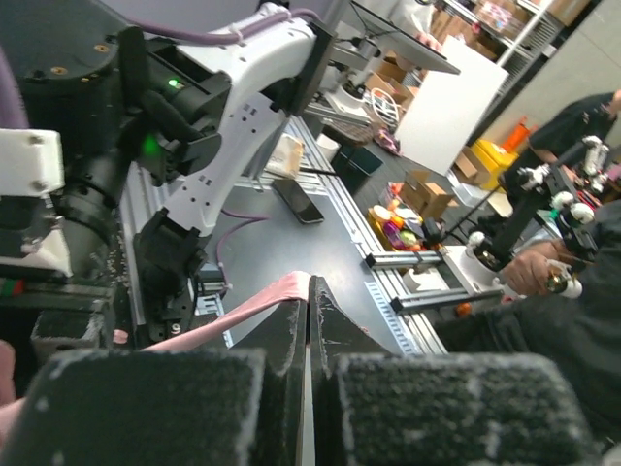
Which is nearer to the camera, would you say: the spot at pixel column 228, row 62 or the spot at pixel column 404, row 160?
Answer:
the spot at pixel column 228, row 62
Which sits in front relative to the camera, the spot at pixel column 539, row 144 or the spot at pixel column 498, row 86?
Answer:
the spot at pixel column 539, row 144
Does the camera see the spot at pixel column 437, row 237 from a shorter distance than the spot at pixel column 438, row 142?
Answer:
yes
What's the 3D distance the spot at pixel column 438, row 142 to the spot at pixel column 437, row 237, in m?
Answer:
~1.84 m
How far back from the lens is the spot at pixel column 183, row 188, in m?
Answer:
~0.47 m
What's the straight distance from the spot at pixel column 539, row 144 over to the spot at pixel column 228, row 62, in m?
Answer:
~2.35 m
